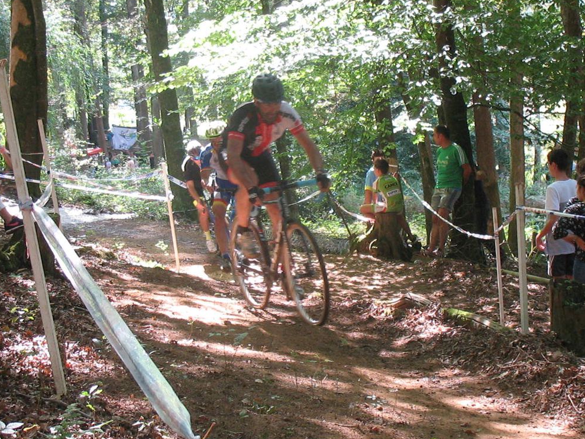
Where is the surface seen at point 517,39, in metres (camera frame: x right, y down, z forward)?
(2.92, -2.33, 7.57)

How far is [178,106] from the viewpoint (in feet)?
59.8

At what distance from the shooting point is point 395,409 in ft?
13.6

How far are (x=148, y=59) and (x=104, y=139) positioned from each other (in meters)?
16.8

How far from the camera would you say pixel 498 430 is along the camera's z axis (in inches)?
151

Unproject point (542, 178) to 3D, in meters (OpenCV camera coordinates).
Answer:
(12.46, -2.05, 29.23)

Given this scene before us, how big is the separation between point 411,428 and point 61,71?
20.5 m

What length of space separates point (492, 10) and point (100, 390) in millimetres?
6574

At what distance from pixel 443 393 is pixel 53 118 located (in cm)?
2187

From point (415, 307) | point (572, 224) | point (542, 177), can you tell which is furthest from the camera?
point (542, 177)

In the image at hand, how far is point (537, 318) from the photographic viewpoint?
5.97m

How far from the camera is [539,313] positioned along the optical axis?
6.12 metres

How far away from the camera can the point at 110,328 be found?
2.47 meters

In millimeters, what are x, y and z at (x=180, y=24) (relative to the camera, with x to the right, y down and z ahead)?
(-4823, -8363, 25052)

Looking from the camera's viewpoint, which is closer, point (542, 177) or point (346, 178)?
point (346, 178)

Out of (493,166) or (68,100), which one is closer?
(493,166)

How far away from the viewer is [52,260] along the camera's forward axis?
6395mm

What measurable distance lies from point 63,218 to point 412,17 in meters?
11.6

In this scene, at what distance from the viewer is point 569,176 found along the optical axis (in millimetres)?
6353

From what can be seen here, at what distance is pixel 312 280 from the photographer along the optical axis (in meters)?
8.65

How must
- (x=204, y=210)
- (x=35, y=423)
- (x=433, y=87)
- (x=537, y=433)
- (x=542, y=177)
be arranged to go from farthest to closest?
(x=542, y=177), (x=204, y=210), (x=433, y=87), (x=537, y=433), (x=35, y=423)

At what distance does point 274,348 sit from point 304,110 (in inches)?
368
